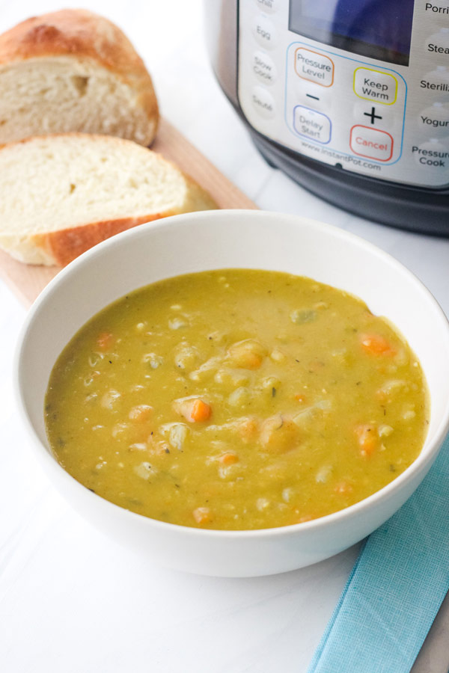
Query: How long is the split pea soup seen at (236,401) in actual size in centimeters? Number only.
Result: 14.3
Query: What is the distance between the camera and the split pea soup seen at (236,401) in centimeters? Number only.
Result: 46.1
